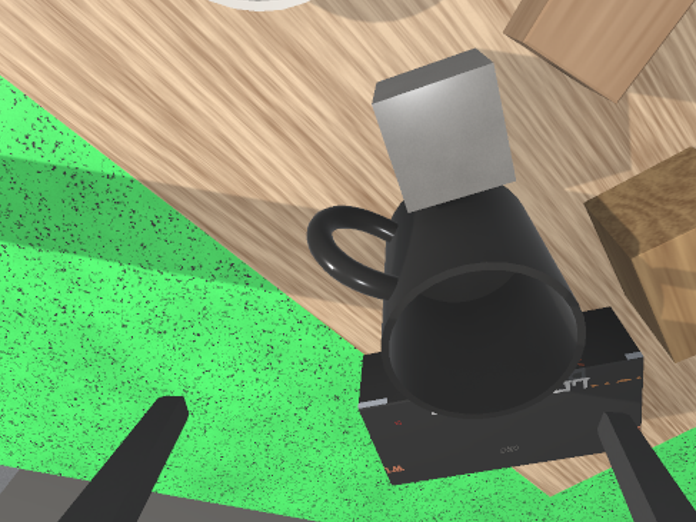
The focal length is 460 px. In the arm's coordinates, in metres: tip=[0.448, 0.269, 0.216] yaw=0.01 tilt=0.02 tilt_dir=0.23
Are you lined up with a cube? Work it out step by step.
Cube: at (445, 129)
Where the gripper would land: (396, 166)
Gap right in the picture ≈ 0.017 m
Gap up in the picture ≈ 0.029 m
Picture right, in the arm's axes = (cos(yaw), sin(yaw)) = (cos(0.01), sin(0.01)) = (1.000, 0.010)
Picture up, in the arm's axes = (-sin(yaw), cos(yaw)) = (-0.010, 1.000)
Move = gap right × picture right + gap up × picture up = 0.017 × (1.000, 0.010) + 0.029 × (-0.010, 1.000) = (0.017, 0.029) m
Goal = tip + move = (0.448, 0.269) + (0.017, 0.029) = (0.465, 0.298) m
Distance to move = √(0.017² + 0.029²) = 0.034 m
Lined up (within 0.02 m)? 0.034 ≥ 0.02, so no
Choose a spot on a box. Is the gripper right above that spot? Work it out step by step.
Box: at (513, 436)
Where the gripper would land: (396, 166)
Gap right in the picture ≈ 0.069 m
Gap up in the picture ≈ -0.136 m
Picture right, in the arm's axes = (cos(yaw), sin(yaw)) = (cos(0.01), sin(0.01)) = (1.000, 0.010)
Picture up, in the arm's axes = (-sin(yaw), cos(yaw)) = (-0.010, 1.000)
Move = gap right × picture right + gap up × picture up = 0.069 × (1.000, 0.010) + (-0.136) × (-0.010, 1.000) = (0.070, -0.135) m
Goal = tip + move = (0.448, 0.269) + (0.070, -0.135) = (0.518, 0.134) m
Distance to move = √(0.070² + (-0.135)²) = 0.152 m
Lined up (within 0.02 m)? 0.152 ≥ 0.02, so no
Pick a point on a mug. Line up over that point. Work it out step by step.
Mug: at (465, 318)
Where the gripper would land: (396, 166)
Gap right in the picture ≈ 0.038 m
Gap up in the picture ≈ -0.073 m
Picture right, in the arm's axes = (cos(yaw), sin(yaw)) = (cos(0.01), sin(0.01)) = (1.000, 0.010)
Picture up, in the arm's axes = (-sin(yaw), cos(yaw)) = (-0.010, 1.000)
Move = gap right × picture right + gap up × picture up = 0.038 × (1.000, 0.010) + (-0.073) × (-0.010, 1.000) = (0.039, -0.073) m
Goal = tip + move = (0.448, 0.269) + (0.039, -0.073) = (0.487, 0.196) m
Distance to move = √(0.039² + (-0.073)²) = 0.083 m
Lined up before moving (within 0.02 m)? 0.083 ≥ 0.02, so no
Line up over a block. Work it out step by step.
Block: at (612, 5)
Where the gripper would land: (396, 166)
Gap right in the picture ≈ 0.069 m
Gap up in the picture ≈ 0.068 m
Picture right, in the arm's axes = (cos(yaw), sin(yaw)) = (cos(0.01), sin(0.01)) = (1.000, 0.010)
Picture up, in the arm's axes = (-sin(yaw), cos(yaw)) = (-0.010, 1.000)
Move = gap right × picture right + gap up × picture up = 0.069 × (1.000, 0.010) + 0.068 × (-0.010, 1.000) = (0.068, 0.069) m
Goal = tip + move = (0.448, 0.269) + (0.068, 0.069) = (0.516, 0.338) m
Distance to move = √(0.068² + 0.069²) = 0.097 m
Lined up before moving (within 0.02 m)? 0.097 ≥ 0.02, so no
